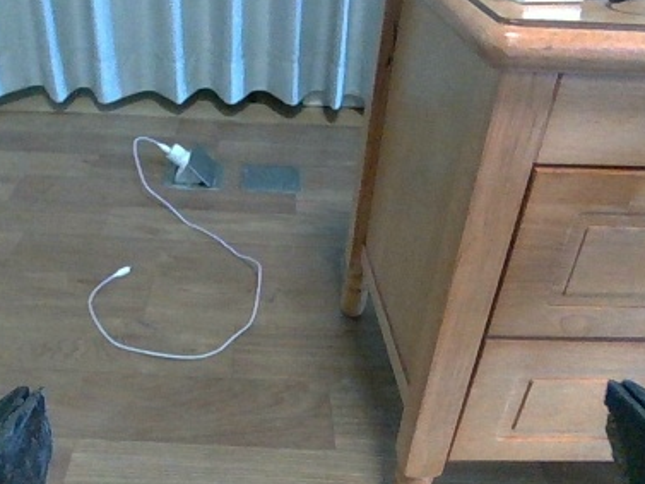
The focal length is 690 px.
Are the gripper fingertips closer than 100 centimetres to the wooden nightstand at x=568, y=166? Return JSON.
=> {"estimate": true}
